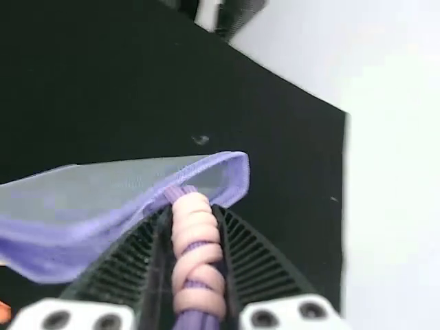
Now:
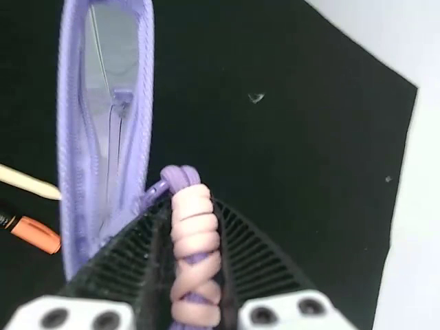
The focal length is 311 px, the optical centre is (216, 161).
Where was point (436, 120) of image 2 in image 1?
[365, 140]
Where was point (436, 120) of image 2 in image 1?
[366, 140]
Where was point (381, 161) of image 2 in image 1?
[323, 182]
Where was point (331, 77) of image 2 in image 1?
[267, 112]
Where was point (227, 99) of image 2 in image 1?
[174, 141]
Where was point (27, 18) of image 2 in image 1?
out of view
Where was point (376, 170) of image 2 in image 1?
[320, 191]
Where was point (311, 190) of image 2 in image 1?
[264, 216]
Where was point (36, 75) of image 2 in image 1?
out of view
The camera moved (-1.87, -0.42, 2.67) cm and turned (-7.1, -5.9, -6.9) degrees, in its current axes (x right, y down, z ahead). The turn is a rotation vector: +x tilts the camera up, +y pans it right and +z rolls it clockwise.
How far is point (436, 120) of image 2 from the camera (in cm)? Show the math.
Same point in image 1: (365, 140)
Lens distortion: small
With the camera's turn undone = (365, 140) rotated by (7.1, 5.9, 6.9) degrees = (413, 120)
Parallax in x = 413 - 436 = -23 px
Pixels from centre = 413 - 216 = 197 px
Depth = (focal length × move right - pixels from centre × move ahead) / parallax = (311 × (-1.87) - 197 × 2.67) / (-23) = (-581.57 - 525.99) / (-23) = -1107.56 / (-23) = 48.2 cm
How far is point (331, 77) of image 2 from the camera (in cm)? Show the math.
Same point in image 1: (267, 112)
Lens distortion: small
With the camera's turn undone = (267, 112) rotated by (7.1, 5.9, 6.9) degrees = (311, 79)
Parallax in x = 311 - 331 = -20 px
Pixels from centre = 311 - 216 = 95 px
Depth = (focal length × move right - pixels from centre × move ahead) / parallax = (311 × (-1.87) - 95 × 2.67) / (-20) = (-581.57 - 253.65) / (-20) = -835.22 / (-20) = 41.8 cm
